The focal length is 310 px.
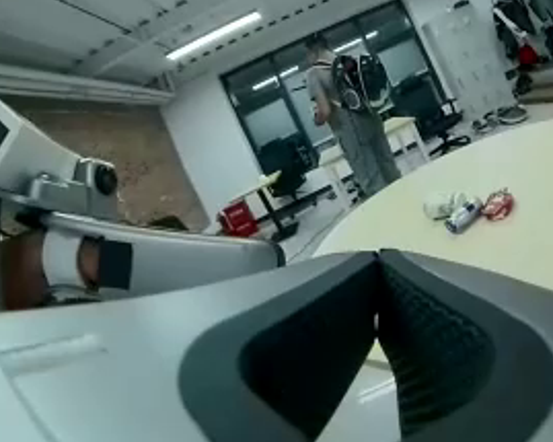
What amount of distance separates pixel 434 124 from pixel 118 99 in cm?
428.4

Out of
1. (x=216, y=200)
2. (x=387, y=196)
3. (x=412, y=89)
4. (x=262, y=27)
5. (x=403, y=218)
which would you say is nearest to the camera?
(x=403, y=218)

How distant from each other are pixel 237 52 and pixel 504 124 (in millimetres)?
4338

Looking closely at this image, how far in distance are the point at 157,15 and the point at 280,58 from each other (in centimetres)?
228.5

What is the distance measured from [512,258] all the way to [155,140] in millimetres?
5378

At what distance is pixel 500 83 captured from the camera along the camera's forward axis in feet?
12.065

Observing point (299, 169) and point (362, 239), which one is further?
point (299, 169)

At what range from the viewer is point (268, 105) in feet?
16.574

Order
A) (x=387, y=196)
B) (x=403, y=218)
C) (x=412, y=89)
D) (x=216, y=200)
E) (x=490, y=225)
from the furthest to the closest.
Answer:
(x=216, y=200)
(x=412, y=89)
(x=387, y=196)
(x=403, y=218)
(x=490, y=225)

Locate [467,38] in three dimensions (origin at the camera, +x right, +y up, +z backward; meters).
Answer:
(2.842, 2.691, -3.577)

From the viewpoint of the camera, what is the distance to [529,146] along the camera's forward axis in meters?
0.717

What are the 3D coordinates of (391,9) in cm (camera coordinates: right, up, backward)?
(175.0, 342.6, -408.8)

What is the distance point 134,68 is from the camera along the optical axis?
169.07 inches

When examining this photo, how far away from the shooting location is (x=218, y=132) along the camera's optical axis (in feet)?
17.490

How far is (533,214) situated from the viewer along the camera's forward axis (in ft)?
1.618

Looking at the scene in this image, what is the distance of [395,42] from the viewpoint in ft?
13.942

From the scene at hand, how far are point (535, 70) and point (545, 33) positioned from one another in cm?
86.9

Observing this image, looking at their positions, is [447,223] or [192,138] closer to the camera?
[447,223]

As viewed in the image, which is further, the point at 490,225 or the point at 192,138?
the point at 192,138

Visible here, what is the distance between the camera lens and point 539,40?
132.63 inches

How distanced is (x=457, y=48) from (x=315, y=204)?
3.318m

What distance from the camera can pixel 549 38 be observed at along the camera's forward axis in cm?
325.0

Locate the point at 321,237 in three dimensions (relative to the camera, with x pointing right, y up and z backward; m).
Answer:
(0.467, -0.182, -3.434)
